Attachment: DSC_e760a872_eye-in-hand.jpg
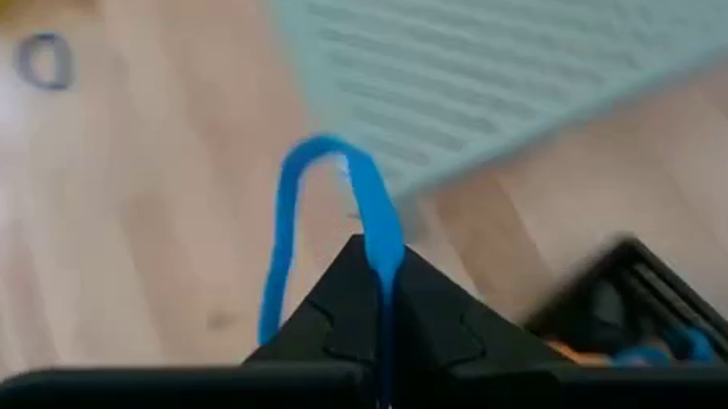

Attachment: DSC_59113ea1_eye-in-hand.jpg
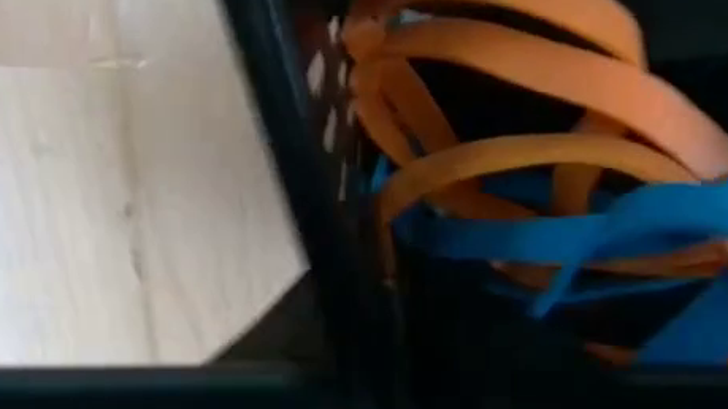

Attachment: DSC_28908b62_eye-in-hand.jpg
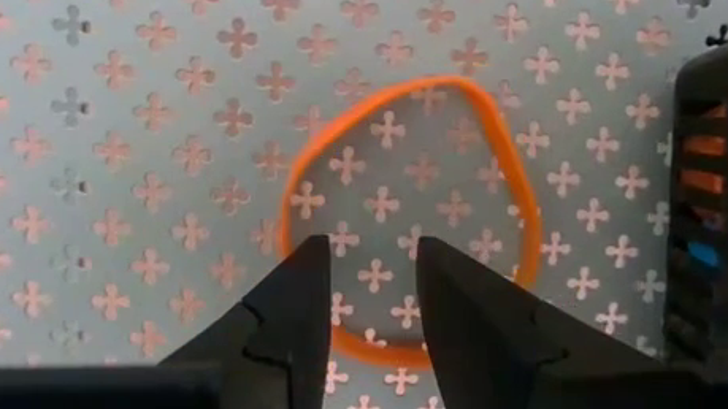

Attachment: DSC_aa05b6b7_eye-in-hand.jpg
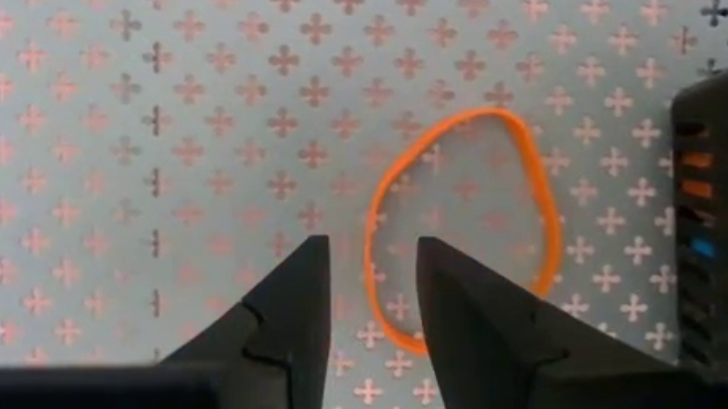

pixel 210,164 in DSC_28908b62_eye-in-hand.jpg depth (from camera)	11.0 cm
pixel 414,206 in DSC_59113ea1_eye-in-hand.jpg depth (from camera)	8.4 cm
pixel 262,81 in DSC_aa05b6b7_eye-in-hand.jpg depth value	12.8 cm
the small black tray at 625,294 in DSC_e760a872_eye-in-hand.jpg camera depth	32.4 cm
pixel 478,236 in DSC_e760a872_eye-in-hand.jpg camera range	35.3 cm
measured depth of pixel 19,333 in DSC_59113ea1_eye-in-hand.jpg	11.6 cm
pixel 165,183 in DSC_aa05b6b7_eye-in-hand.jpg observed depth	12.9 cm
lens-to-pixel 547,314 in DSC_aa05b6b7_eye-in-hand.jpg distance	7.4 cm
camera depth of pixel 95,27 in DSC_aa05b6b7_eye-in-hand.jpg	12.2 cm
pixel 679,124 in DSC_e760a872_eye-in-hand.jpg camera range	33.7 cm
